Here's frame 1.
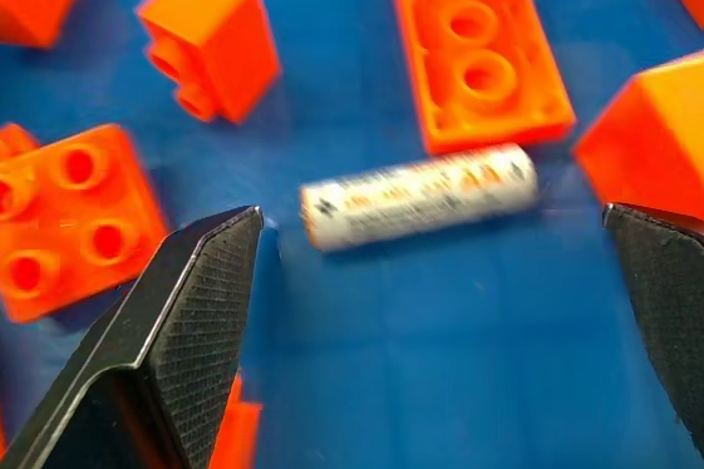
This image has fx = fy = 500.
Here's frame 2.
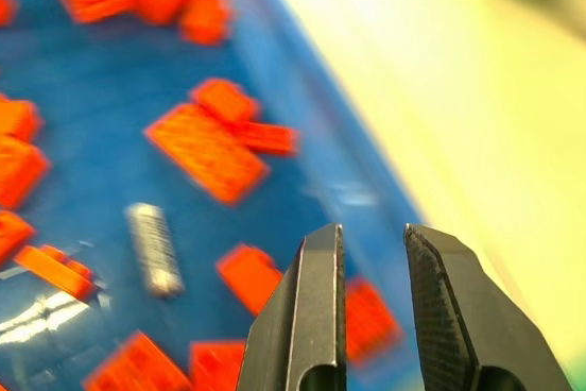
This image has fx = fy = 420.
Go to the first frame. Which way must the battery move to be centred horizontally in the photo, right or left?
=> Left.
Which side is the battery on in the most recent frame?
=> Left.
